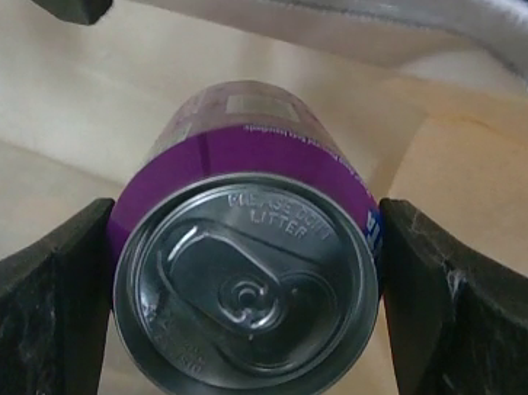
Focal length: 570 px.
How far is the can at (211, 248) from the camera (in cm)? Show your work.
True size ≈ 5.6 cm
Edges: (111, 248), (378, 248)
Apparent size = 378 - 111 = 267 px
Depth = focal length * true size / apparent size = 570 * 5.6 / 267 = 12.0 cm
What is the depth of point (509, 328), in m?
0.068
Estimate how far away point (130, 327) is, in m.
0.118
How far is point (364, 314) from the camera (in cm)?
12.0
